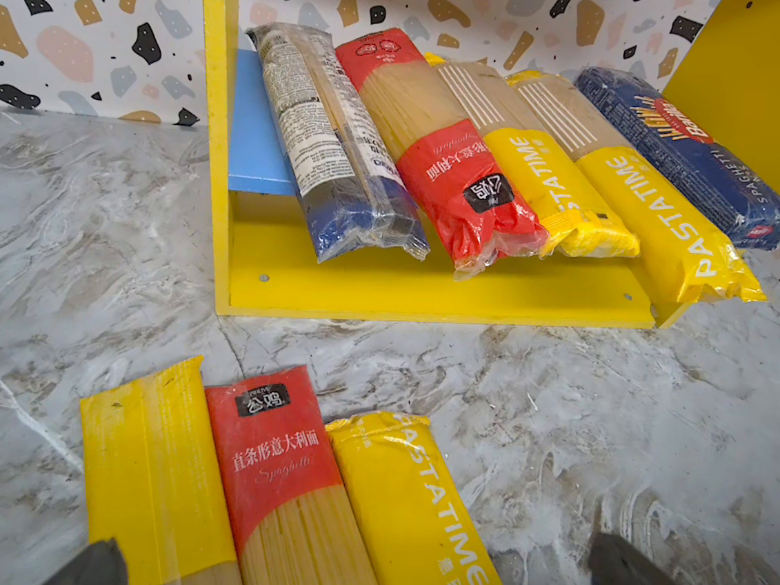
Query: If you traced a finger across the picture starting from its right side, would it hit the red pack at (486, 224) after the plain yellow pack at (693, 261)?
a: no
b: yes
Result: b
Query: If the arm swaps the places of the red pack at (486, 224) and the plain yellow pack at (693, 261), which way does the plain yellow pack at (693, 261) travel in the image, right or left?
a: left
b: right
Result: a
